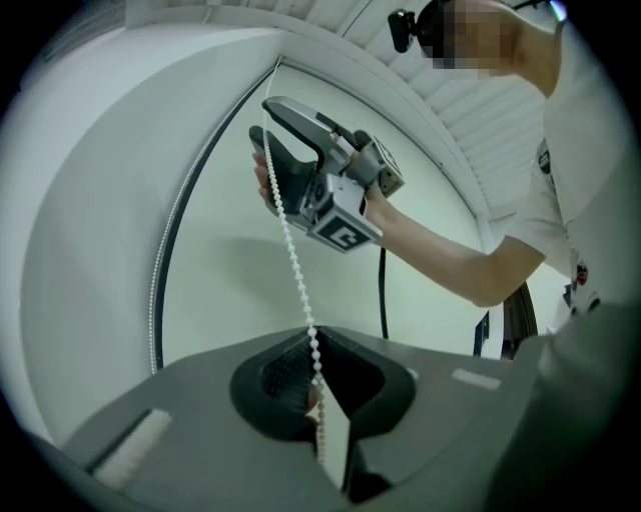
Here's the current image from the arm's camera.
In this image, point column 367, row 285 is behind point column 306, row 241 by roughly 4.3 cm.
Out of point column 234, row 160 and point column 322, row 212, closest to the camera is point column 322, row 212.
Relative to the camera, point column 238, row 154 sits at a depth of 26.9 cm.
